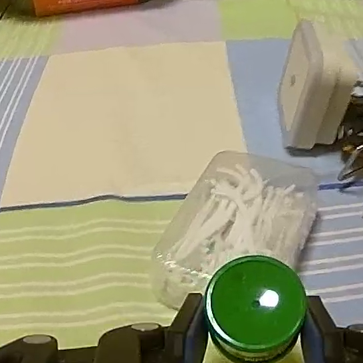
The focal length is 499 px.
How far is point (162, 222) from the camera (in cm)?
25.3
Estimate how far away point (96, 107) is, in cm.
32.3
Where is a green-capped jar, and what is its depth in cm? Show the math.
Location: (255, 308)
Endpoints: (205, 310), (307, 310)
Size in the image = 307 - 205 = 102 px
Physical size ≈ 2.9 cm
Distance from the camera = focal length * physical size / size in the image = 499 * 2.9 / 102 = 14.2 cm
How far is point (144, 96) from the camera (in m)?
0.34
